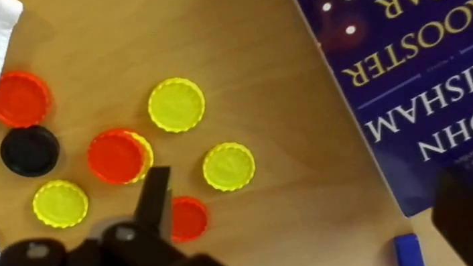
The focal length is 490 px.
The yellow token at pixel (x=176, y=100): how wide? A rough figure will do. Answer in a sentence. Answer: The span of the yellow token at pixel (x=176, y=100) from edge to edge is 3 cm.
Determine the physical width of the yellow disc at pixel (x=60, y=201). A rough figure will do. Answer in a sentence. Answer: The width across the yellow disc at pixel (x=60, y=201) works out to 3 cm.
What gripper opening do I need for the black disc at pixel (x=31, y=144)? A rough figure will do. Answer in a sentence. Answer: The width of the black disc at pixel (x=31, y=144) is 3 cm.
